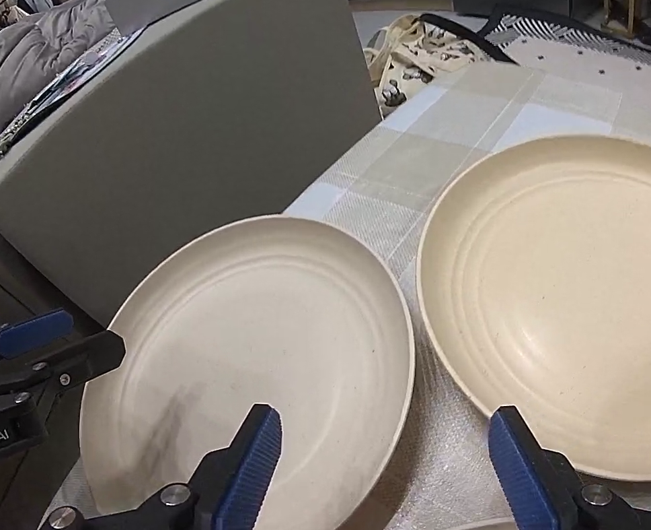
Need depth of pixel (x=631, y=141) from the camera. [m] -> Approx. 0.204 m.
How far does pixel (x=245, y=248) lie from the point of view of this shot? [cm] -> Approx. 28.6 cm.
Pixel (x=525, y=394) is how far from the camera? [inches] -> Approx. 6.3 in.
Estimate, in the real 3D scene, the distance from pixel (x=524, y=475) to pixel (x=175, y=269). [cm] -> Approx. 26.7 cm.
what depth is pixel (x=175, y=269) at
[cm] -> Approx. 28.9 cm.
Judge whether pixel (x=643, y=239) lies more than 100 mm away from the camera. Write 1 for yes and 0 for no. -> 1
